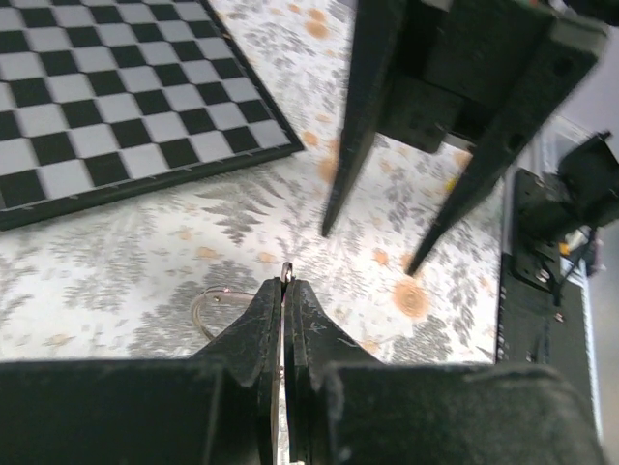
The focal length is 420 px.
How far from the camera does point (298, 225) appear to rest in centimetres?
44.7

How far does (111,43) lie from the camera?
18.06 inches

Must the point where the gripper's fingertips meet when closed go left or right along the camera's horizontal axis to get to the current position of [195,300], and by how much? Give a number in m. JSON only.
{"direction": "left", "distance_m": 0.094}

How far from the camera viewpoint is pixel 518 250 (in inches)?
21.07

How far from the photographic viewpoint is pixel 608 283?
1.891 ft

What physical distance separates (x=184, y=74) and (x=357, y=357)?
470mm

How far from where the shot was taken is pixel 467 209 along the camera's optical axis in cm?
20.8

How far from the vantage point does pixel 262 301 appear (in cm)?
11.4

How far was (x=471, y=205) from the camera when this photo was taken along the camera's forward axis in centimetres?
20.9

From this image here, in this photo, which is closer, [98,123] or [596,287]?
[98,123]

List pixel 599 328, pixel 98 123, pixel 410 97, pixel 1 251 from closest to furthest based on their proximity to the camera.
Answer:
pixel 410 97, pixel 1 251, pixel 98 123, pixel 599 328

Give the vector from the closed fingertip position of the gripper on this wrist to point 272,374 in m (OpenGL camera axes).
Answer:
(0.001, -0.002, 0.083)

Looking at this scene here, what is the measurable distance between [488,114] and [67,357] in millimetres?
332

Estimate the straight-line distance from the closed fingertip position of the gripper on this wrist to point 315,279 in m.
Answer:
0.274

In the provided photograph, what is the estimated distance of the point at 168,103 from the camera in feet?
1.455

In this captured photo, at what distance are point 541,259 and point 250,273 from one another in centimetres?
38.1

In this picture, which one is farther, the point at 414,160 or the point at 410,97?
the point at 414,160

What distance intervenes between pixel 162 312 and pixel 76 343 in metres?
0.068

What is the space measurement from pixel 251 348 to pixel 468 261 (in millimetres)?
472

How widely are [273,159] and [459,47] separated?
0.298m

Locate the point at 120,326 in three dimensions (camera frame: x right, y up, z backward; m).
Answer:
(-0.155, -0.077, -0.334)

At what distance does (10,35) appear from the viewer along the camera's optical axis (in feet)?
1.366

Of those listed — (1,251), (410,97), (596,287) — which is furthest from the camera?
(596,287)

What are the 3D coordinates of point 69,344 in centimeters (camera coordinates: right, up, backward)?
(-18.7, -8.7, -31.4)

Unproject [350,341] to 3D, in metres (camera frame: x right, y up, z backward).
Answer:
(0.009, -0.023, -0.089)

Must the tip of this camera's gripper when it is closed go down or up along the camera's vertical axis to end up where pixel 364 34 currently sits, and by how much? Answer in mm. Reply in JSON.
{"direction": "up", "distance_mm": 107}

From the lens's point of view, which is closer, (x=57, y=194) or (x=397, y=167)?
(x=57, y=194)
